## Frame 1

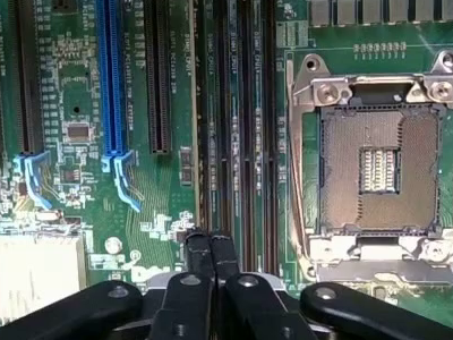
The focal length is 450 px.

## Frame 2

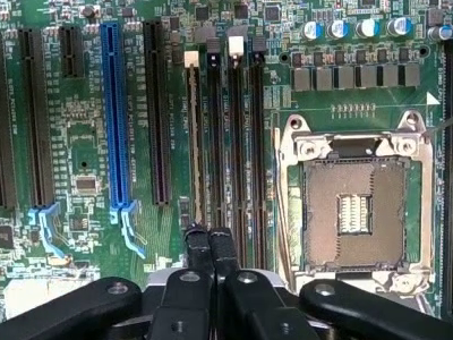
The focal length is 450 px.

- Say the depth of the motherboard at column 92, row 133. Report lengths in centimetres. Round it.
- 23 cm
